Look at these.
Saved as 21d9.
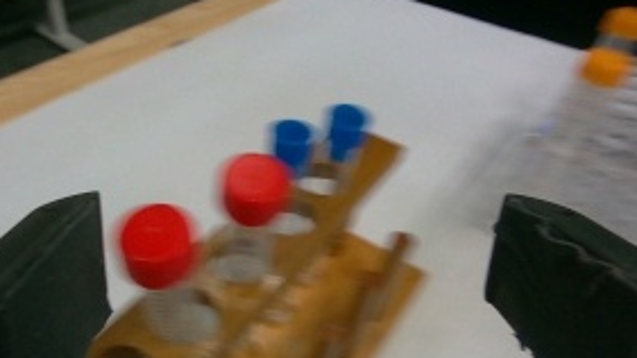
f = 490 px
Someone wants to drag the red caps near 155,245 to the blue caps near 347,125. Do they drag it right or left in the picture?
right

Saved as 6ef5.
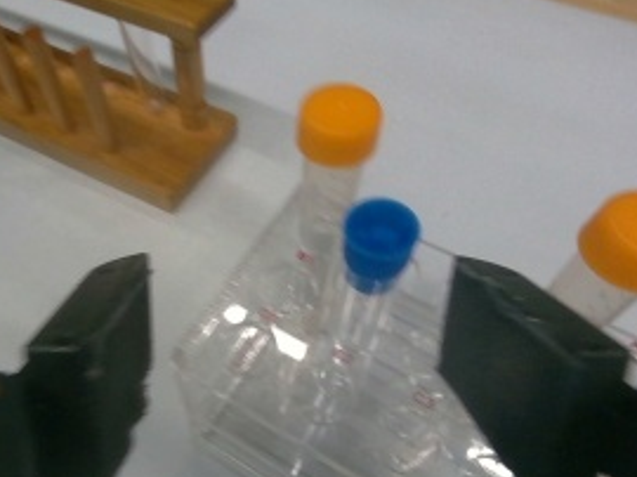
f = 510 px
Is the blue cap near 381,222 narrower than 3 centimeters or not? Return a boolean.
True

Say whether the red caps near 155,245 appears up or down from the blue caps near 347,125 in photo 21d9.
down

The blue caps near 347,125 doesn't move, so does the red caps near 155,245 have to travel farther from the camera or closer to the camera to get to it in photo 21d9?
farther

